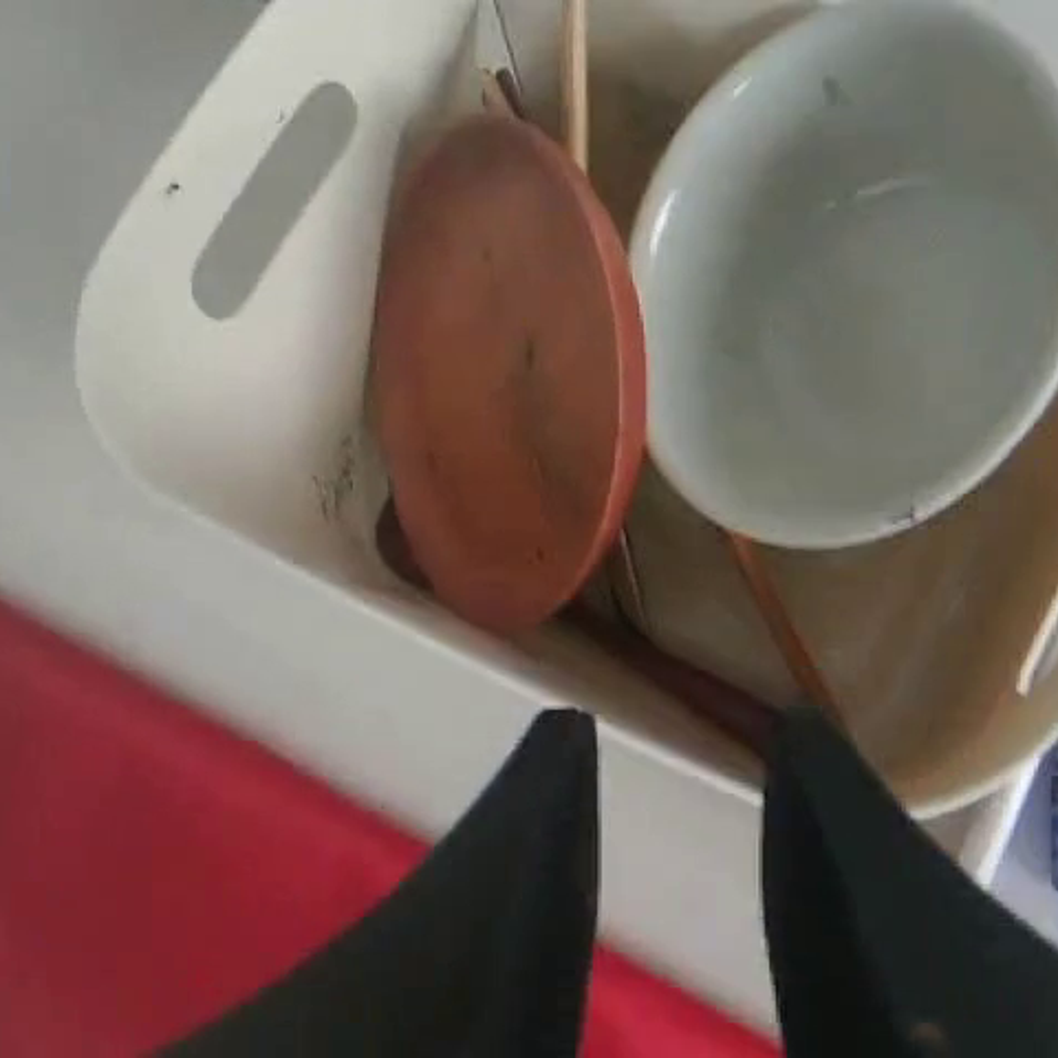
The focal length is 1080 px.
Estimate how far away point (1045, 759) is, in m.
0.335
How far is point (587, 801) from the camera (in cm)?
10.3
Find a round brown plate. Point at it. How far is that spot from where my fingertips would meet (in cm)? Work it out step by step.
Where the fingertips would meet: pixel (690, 792), depth ≈ 12.0 cm
Round brown plate: pixel (508, 331), depth ≈ 28.6 cm
Ahead = object depth − fingertip depth = 28.6 − 12.0 = 16.6 cm
Right of the fingertips ≈ -4.6 cm
Down from the fingertips ≈ -7.5 cm
Distance = √(ahead² + right² + down²) = √(16.6² + (-4.6)² + (-7.5)²) = 18.8 cm
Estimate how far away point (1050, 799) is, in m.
0.331
